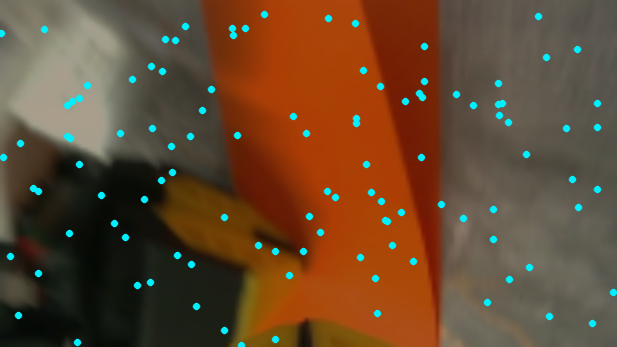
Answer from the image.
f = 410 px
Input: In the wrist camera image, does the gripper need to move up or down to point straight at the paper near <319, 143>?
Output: Up
